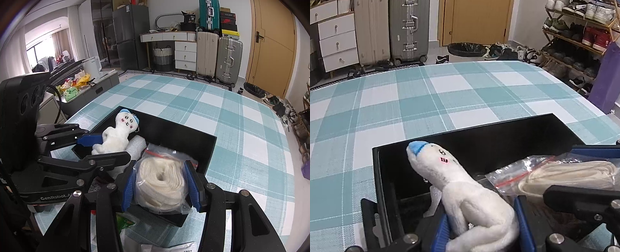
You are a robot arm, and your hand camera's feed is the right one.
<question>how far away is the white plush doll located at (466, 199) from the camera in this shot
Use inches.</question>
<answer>It's about 4 in away.</answer>
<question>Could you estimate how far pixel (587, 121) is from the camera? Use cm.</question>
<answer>It's 33 cm away.</answer>
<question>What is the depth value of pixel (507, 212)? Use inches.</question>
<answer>Somewhere near 4 in.</answer>
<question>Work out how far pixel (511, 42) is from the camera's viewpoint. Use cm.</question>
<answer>242 cm from the camera.</answer>
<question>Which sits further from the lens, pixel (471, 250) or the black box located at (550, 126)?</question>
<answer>The black box located at (550, 126) is more distant.</answer>
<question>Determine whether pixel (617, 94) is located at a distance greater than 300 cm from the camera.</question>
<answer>No</answer>
